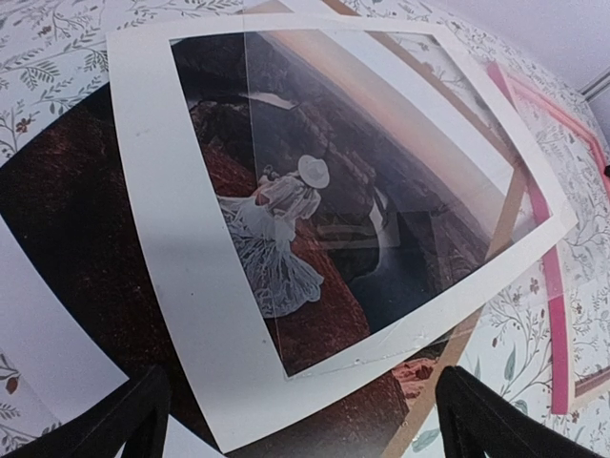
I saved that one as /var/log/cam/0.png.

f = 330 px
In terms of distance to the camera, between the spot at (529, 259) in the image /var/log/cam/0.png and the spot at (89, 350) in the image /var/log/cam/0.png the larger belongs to the spot at (529, 259) in the image /var/log/cam/0.png.
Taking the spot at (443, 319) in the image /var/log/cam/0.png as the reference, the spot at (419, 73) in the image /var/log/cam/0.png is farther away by 0.094 m.
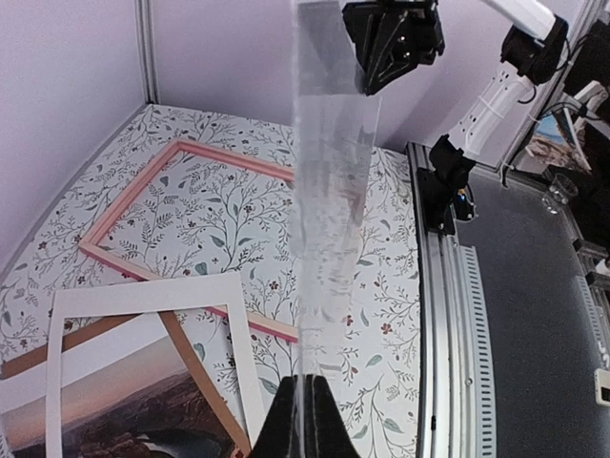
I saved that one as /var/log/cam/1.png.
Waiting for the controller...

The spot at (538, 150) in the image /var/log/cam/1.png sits 0.754 m from the camera.
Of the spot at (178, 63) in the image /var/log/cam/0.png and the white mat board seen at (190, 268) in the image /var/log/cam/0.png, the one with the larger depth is the spot at (178, 63) in the image /var/log/cam/0.png.
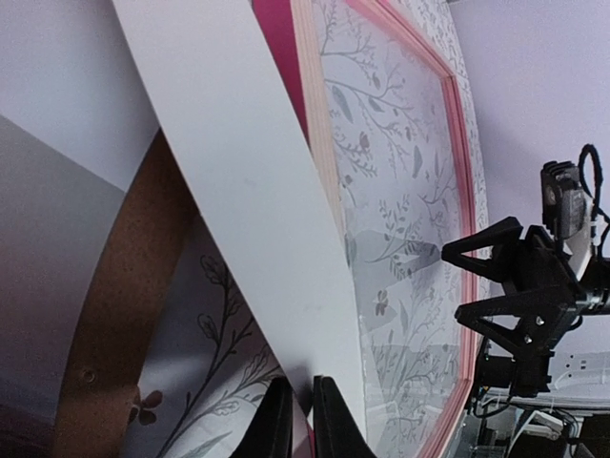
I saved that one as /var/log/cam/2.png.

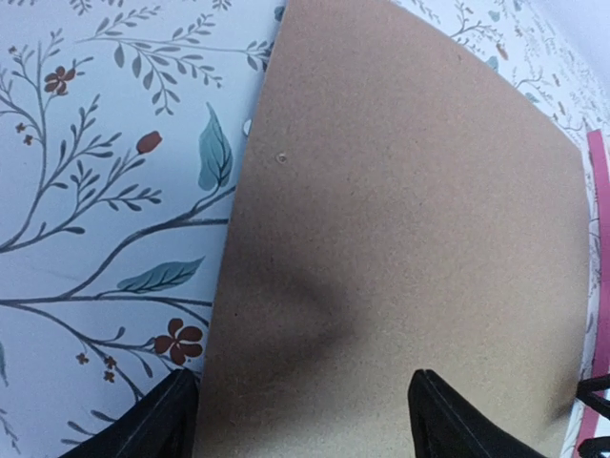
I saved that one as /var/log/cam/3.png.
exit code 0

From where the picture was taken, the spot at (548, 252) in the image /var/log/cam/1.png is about 0.631 m away.
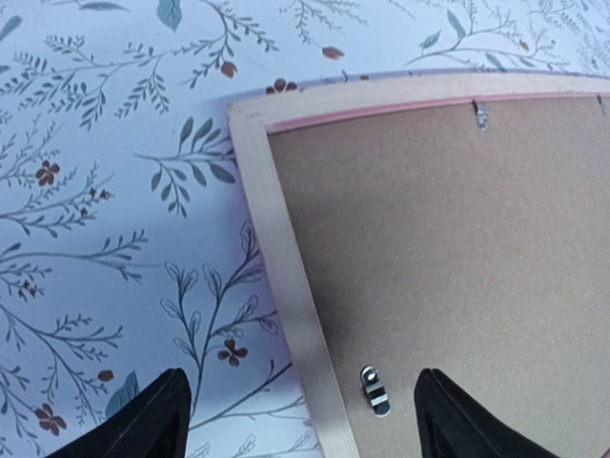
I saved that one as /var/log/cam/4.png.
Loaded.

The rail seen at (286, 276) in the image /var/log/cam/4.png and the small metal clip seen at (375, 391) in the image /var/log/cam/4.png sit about 0.063 m from each other.
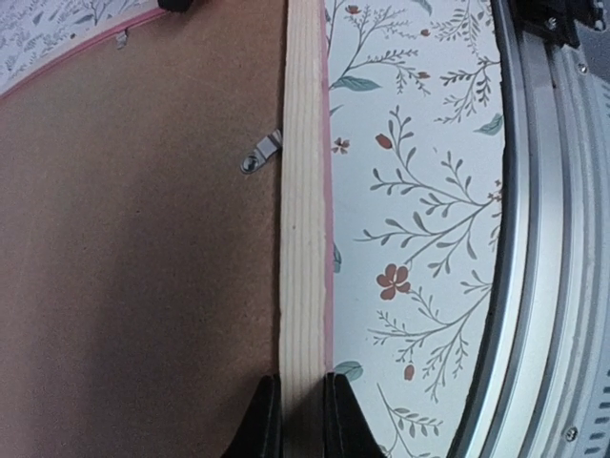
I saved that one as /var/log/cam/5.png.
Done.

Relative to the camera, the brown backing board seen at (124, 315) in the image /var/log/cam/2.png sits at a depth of 0.069 m.
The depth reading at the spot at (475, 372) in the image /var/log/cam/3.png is 0.140 m.
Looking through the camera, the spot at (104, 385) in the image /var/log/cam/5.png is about 0.135 m away.
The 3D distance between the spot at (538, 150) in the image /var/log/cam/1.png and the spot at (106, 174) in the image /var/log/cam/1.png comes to 1.111 m.
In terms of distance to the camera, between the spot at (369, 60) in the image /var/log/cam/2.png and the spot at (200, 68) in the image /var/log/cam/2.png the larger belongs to the spot at (369, 60) in the image /var/log/cam/2.png.
